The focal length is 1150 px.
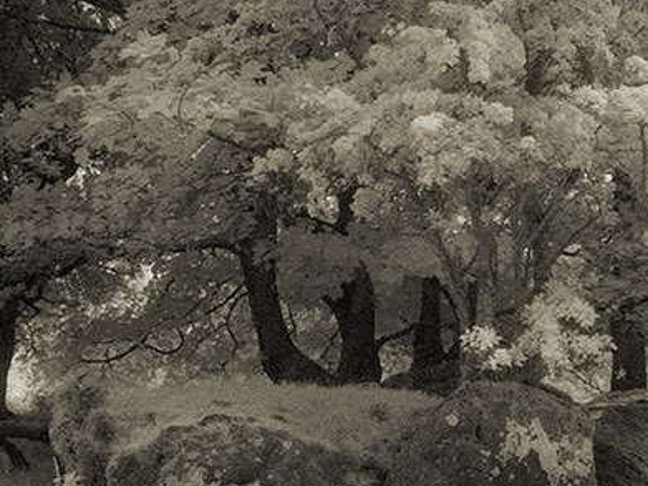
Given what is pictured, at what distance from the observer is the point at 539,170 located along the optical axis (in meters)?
10.6

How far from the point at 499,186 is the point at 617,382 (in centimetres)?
572

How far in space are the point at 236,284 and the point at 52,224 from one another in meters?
5.85

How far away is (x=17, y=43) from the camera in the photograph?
17.7m

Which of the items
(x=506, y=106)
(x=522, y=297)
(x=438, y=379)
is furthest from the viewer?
(x=438, y=379)

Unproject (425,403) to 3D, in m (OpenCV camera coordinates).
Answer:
(1.00, 1.60, 11.36)

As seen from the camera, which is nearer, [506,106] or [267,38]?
[506,106]

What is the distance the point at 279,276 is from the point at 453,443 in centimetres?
528

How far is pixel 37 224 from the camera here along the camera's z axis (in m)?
13.8

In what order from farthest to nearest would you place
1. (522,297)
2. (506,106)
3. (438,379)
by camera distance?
(438,379)
(522,297)
(506,106)

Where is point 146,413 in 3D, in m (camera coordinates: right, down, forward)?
(-1.52, 1.49, 10.26)

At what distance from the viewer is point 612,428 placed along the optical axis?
11690 mm

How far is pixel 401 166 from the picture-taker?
406 inches

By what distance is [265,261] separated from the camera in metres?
14.3

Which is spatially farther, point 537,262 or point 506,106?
point 537,262

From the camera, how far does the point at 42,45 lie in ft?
62.0

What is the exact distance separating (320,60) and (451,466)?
4.53 meters

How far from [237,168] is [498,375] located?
147 inches

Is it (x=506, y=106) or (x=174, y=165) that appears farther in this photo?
(x=174, y=165)

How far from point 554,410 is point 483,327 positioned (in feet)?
3.32

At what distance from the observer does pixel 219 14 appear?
501 inches

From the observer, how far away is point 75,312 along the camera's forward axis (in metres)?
18.5

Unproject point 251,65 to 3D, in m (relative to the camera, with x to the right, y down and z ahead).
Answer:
(-0.67, -1.69, 11.34)
